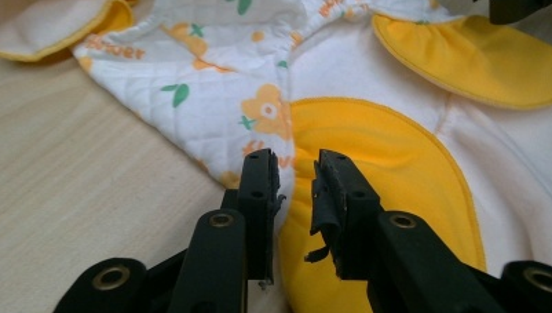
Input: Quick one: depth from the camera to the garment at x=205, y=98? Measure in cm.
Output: 14.0
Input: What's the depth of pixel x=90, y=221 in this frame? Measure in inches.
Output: 4.6
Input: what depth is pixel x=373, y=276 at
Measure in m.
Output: 0.074
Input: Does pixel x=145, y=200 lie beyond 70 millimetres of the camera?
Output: Yep
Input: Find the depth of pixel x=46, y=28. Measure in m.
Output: 0.151
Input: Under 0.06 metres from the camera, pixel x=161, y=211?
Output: Nope
